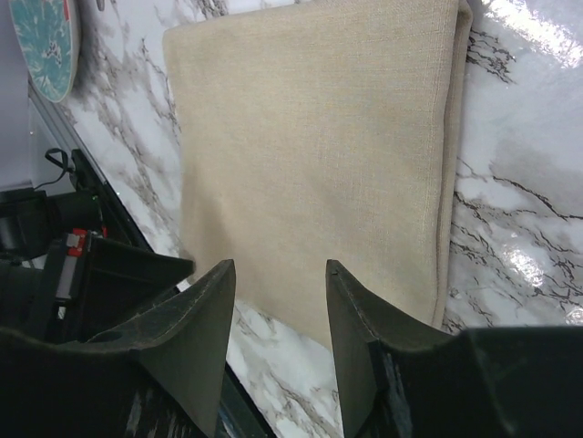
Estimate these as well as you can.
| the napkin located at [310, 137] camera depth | 0.252 m |
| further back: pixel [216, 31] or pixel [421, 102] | pixel [216, 31] |
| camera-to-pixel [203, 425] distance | 0.098 m |
